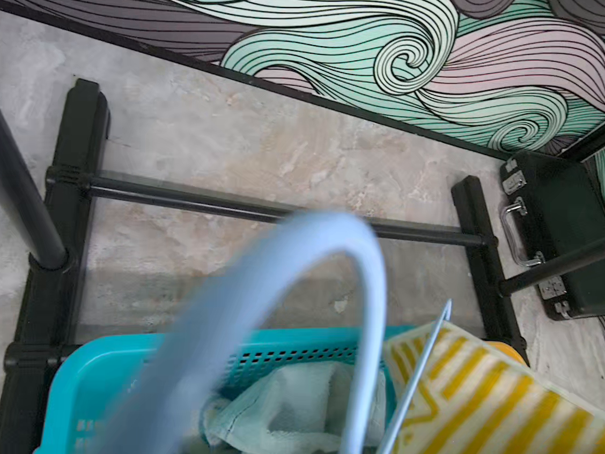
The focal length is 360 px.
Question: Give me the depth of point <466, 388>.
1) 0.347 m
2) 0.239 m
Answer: 2)

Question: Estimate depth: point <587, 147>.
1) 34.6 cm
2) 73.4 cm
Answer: 2)

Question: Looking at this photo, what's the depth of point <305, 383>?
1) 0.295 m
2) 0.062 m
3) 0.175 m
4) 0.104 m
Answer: 1)

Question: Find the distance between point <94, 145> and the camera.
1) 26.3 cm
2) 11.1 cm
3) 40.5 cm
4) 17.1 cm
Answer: 3)

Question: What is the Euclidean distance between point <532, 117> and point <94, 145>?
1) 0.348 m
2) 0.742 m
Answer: 2)

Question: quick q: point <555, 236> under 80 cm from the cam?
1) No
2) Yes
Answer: 2)

